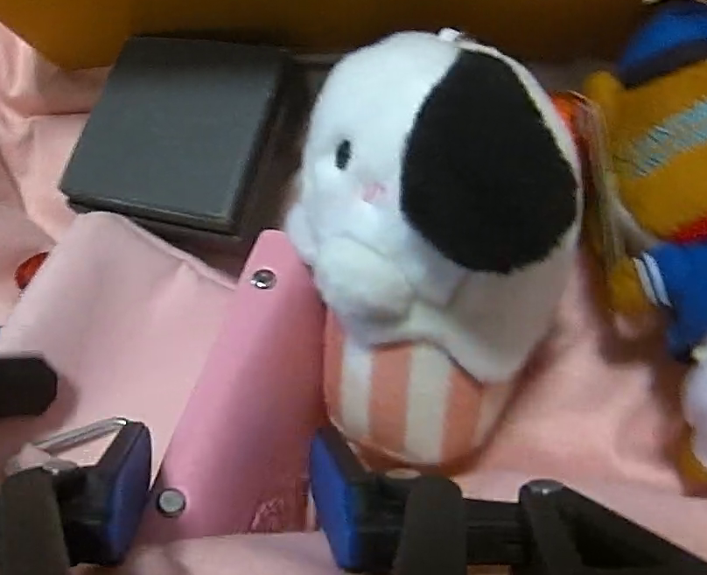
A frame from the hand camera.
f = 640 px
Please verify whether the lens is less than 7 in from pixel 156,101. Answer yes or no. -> No
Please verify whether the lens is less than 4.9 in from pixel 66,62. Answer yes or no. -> No
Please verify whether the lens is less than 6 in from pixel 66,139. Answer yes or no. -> No
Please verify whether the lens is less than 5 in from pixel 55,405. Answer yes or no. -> No
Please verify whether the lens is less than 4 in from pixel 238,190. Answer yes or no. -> No
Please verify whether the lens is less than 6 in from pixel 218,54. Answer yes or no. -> No
